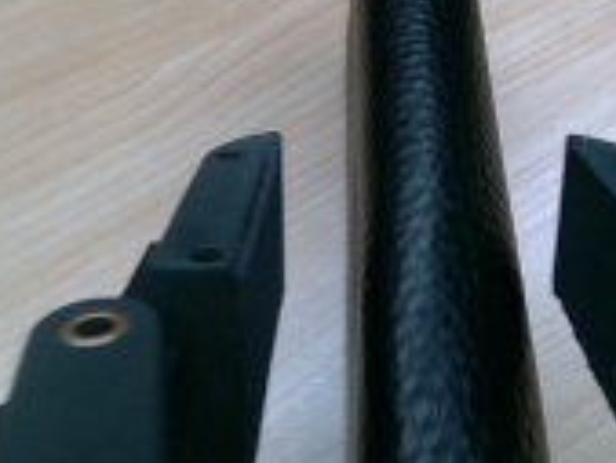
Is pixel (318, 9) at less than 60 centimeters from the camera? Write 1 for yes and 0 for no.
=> 1
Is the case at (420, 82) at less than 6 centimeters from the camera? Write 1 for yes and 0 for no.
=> 0
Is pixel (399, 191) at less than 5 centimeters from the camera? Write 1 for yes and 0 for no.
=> 0
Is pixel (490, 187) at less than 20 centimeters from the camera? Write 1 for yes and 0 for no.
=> 1
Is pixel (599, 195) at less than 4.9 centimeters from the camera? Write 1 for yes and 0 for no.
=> 0
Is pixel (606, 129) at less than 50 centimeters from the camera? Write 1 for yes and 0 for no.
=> 1
